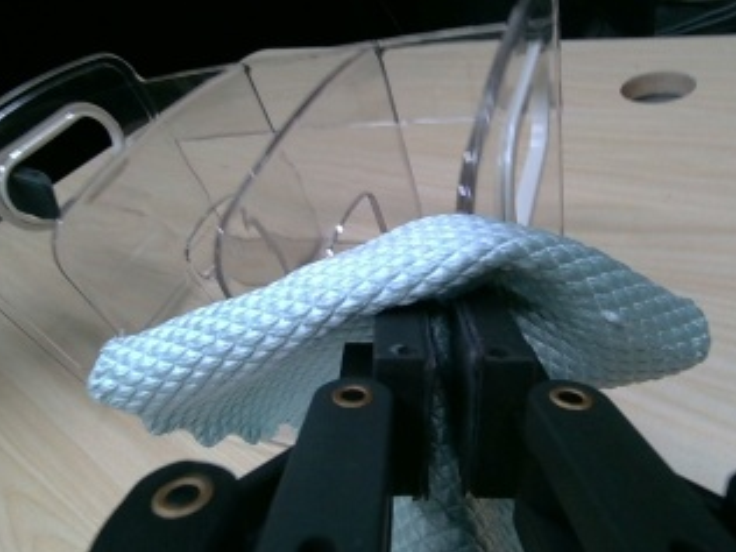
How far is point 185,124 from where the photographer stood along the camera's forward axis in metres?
0.299

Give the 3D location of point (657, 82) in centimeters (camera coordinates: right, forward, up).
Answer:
(22.0, 37.6, 14.7)

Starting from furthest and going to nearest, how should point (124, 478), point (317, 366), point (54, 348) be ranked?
point (54, 348)
point (124, 478)
point (317, 366)

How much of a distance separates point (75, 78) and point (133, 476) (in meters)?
0.212

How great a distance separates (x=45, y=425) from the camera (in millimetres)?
299

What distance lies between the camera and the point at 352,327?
9.1 centimetres

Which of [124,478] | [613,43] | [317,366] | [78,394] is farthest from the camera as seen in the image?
[613,43]

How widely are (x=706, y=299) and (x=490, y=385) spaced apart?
8.18 inches

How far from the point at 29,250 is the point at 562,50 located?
0.524 meters

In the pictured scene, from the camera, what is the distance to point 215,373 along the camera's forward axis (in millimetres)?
90

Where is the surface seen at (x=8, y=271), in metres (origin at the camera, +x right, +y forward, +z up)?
(-0.320, 0.457, 0.004)

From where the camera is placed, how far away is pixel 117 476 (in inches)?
10.09

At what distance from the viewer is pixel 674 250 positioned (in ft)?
0.831

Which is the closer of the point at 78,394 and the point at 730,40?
the point at 78,394

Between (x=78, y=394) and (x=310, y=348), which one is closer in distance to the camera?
(x=310, y=348)

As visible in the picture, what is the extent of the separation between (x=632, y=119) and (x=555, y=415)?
34.8cm

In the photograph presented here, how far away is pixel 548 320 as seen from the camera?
0.314ft

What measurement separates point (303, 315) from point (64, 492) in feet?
0.805

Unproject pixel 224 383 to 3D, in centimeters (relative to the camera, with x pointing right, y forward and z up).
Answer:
(-2.6, 9.2, -1.9)

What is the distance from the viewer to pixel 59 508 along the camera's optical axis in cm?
25.3

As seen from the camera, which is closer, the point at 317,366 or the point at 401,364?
the point at 401,364

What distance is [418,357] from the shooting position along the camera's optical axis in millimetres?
74

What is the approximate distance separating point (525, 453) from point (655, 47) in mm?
454
